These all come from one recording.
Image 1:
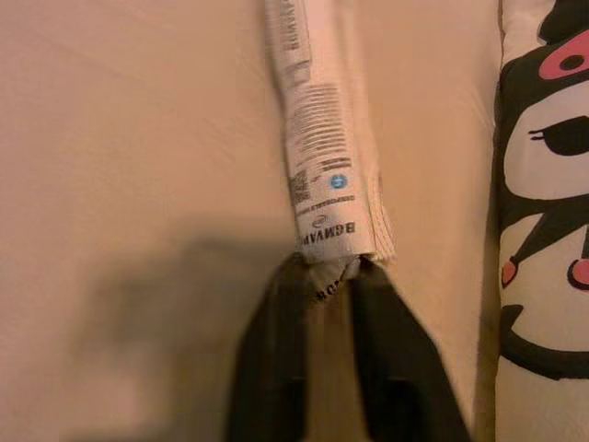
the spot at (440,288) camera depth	11.8 centimeters
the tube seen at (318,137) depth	11.2 centimeters
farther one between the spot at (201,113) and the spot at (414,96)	the spot at (414,96)
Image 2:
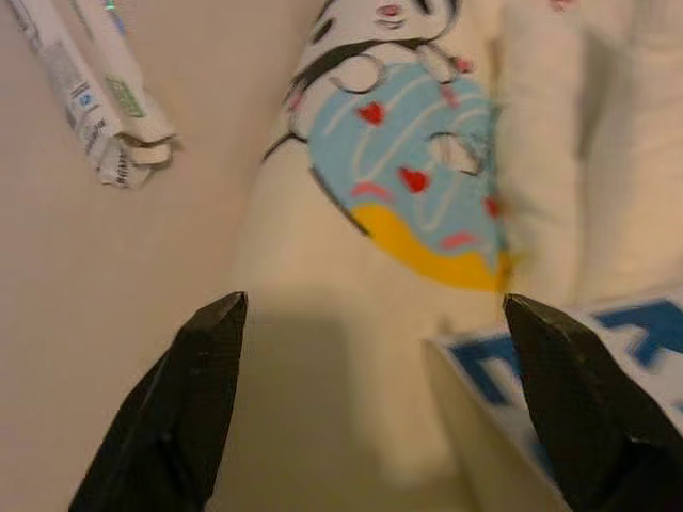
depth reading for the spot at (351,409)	12.7 centimeters
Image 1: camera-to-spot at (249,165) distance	11.6 centimeters
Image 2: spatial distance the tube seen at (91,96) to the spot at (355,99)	11.6 centimeters
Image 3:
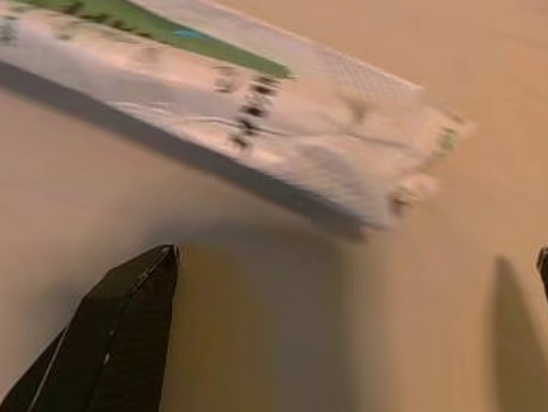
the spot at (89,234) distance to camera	11.5 centimeters
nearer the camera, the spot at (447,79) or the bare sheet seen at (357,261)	the bare sheet seen at (357,261)
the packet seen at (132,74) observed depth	11.0 centimeters
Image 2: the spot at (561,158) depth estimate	19.8 centimeters
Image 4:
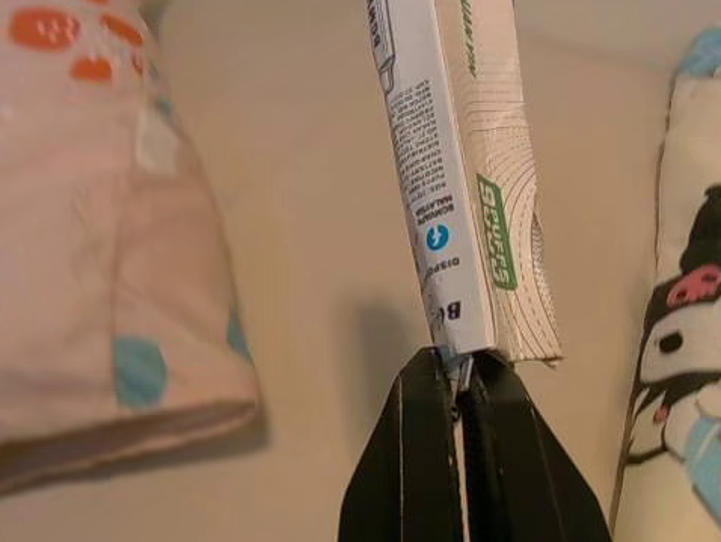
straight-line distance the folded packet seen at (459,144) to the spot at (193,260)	21.5 centimeters
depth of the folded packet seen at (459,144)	11.2 centimeters
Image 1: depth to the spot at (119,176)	10.1 centimeters
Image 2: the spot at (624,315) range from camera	16.1 centimeters
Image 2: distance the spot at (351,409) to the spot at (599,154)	15.5 centimeters
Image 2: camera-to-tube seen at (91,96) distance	18.6 centimeters
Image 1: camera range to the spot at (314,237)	10.4 centimeters
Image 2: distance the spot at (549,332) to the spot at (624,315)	9.6 centimeters
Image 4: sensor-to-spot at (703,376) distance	33.5 centimeters
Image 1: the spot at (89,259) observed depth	9.0 centimeters
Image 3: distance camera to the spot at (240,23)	13.4 centimeters
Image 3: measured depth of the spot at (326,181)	11.4 centimeters
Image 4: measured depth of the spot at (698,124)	57.9 centimeters
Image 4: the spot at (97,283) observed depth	26.9 centimeters
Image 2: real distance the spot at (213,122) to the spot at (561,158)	16.9 centimeters
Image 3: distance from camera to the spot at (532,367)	11.9 centimeters
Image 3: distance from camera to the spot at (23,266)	11.2 centimeters
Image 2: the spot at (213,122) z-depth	21.8 centimeters
